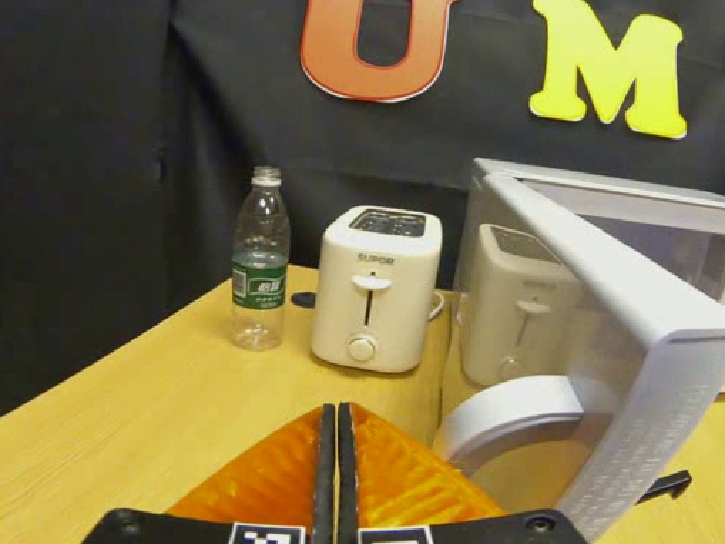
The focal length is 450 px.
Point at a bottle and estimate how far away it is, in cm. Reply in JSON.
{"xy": [264, 232], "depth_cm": 45.0}
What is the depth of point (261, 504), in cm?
8.1
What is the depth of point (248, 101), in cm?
80.9
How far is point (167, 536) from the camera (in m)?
0.059
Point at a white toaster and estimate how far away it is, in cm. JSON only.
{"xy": [378, 254], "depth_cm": 42.3}
